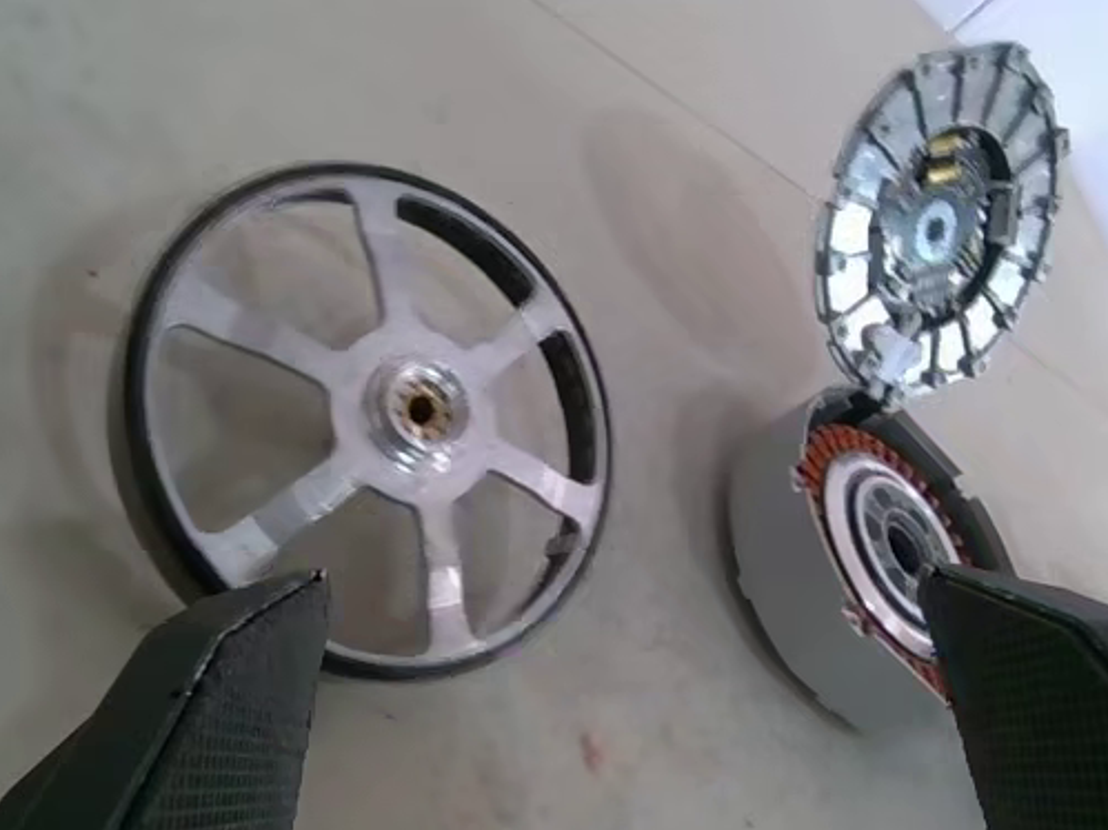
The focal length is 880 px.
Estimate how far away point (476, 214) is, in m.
0.153
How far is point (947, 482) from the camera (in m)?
0.254
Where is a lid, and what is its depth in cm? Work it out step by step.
Location: (940, 216)
Endpoints: (901, 400), (972, 48)
Size in pixels = √((972 − 901)² + (400 − 48)²) = 359 px
True size ≈ 8.9 cm
Distance = focal length × true size / size in pixels = 880 × 8.9 / 359 = 21.8 cm
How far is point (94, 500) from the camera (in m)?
0.128
